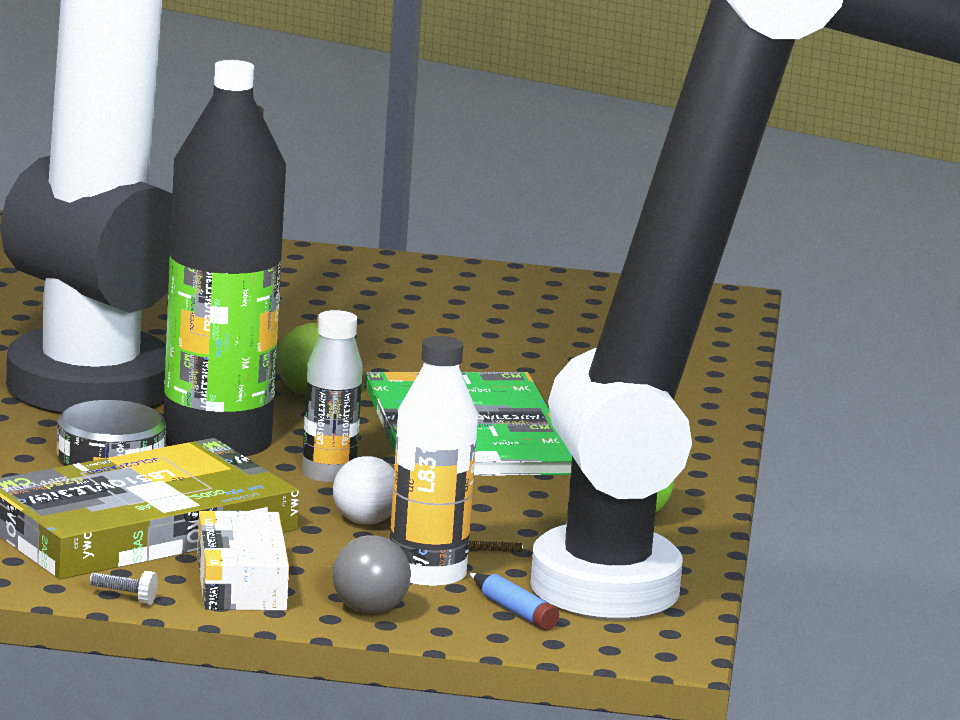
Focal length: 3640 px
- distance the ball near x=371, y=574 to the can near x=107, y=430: 1 foot.
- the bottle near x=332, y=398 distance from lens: 9 feet.
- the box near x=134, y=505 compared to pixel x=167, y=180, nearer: The box near x=134, y=505.
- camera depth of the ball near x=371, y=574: 8 feet.
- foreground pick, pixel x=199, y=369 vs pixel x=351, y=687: Pixel x=199, y=369.
